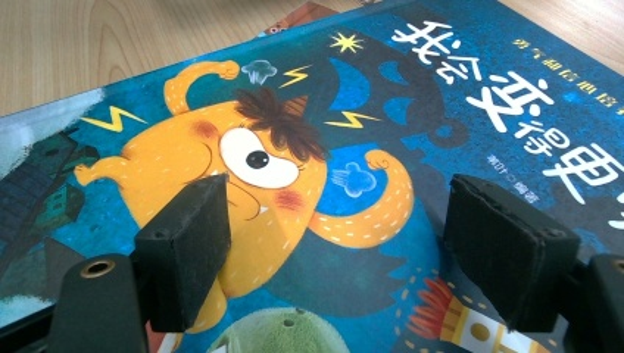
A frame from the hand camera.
What is the distance between the camera and point [378, 241]?
A) 2 inches
B) 4 inches
B) 4 inches

Let me know the depth of point [359, 277].
A) 12 inches
B) 8 inches
C) 4 inches
D) 6 inches
C) 4 inches

What is the distance between the camera and point [190, 103]?
A) 1 inch
B) 5 inches
C) 3 inches
D) 2 inches
B) 5 inches

Tell which is farther away: point [392, 190] or point [230, 91].
A) point [230, 91]
B) point [392, 190]
A) point [230, 91]

Where along the depth axis is point [574, 166], counting from the camera?
A) 8 inches
B) 5 inches
C) 13 inches
B) 5 inches

At what distance from the camera does point [84, 140] appear?
A) 2 inches
B) 5 inches
C) 3 inches
D) 1 inch
B) 5 inches

